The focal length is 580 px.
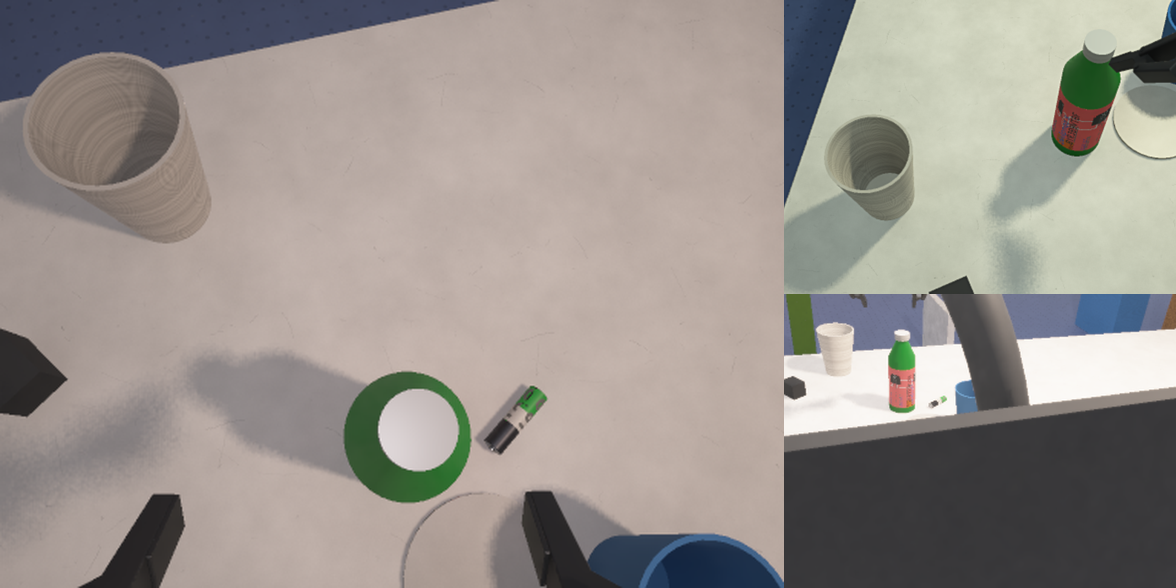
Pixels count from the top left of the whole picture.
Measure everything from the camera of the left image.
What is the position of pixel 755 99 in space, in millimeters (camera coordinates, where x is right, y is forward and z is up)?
(300, 477, 161)

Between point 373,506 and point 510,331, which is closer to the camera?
point 373,506

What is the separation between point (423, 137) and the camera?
452 mm

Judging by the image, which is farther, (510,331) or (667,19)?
(667,19)

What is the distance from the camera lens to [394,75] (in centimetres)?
46.7

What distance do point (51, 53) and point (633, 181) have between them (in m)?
1.29

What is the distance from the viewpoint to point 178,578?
1.176 ft

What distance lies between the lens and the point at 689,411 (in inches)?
15.86

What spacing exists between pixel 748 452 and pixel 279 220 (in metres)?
0.37

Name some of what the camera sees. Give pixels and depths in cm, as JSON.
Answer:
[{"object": "coaster", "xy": [472, 545], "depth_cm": 36.8}, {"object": "block", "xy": [24, 376], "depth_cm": 35.4}, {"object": "cup", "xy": [120, 139], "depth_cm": 38.8}, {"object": "battery", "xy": [515, 420], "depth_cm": 38.1}, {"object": "bottle", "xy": [408, 436], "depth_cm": 21.5}]

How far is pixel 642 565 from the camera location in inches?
11.35

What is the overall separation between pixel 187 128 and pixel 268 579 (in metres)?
0.28

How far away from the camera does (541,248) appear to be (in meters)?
0.43

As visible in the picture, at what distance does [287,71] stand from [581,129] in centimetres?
23.9

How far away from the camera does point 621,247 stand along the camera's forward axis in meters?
0.43

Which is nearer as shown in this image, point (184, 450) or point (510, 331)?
point (184, 450)

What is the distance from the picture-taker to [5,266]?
0.41 meters

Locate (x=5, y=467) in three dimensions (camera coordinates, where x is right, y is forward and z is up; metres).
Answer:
(-0.248, 0.371, -0.111)
